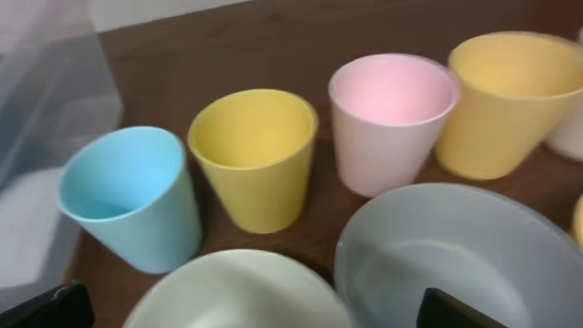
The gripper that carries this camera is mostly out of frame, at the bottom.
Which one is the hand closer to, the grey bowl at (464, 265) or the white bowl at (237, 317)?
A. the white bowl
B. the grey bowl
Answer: A
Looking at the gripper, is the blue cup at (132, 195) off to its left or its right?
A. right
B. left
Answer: B
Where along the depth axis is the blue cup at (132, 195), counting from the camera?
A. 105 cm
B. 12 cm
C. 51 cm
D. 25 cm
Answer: D
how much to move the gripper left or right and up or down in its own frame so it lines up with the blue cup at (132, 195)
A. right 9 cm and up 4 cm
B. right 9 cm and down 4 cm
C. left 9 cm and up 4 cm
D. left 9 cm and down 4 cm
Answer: D
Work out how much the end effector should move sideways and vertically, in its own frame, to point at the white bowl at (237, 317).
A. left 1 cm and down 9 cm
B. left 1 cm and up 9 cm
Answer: A
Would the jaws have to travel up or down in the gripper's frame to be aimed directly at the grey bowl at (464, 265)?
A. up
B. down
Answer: B
